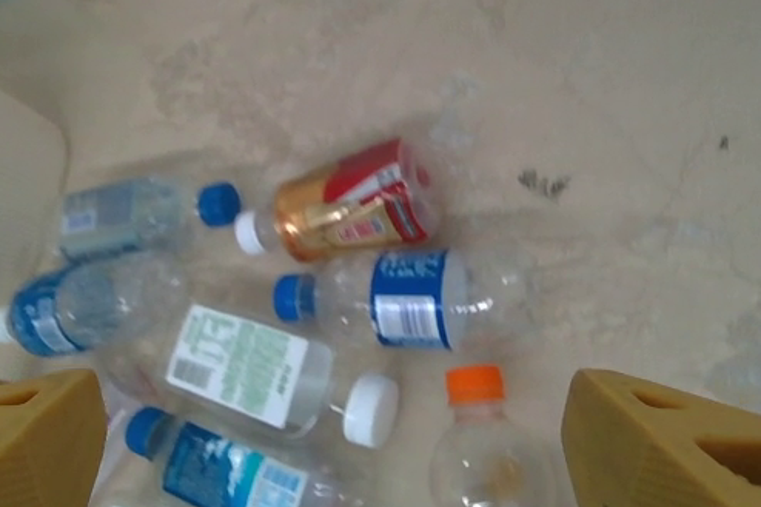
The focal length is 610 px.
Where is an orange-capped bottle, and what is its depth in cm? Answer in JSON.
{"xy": [492, 470], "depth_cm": 29.6}
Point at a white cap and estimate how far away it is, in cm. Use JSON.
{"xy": [372, 404], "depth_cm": 33.5}
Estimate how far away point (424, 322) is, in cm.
32.5
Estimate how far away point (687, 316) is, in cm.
32.2
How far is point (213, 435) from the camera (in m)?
0.35
